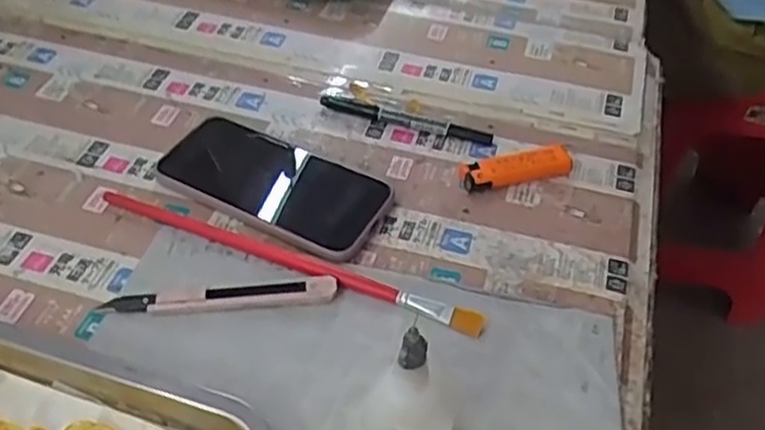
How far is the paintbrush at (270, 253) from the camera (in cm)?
45.8
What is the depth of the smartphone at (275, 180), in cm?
50.6
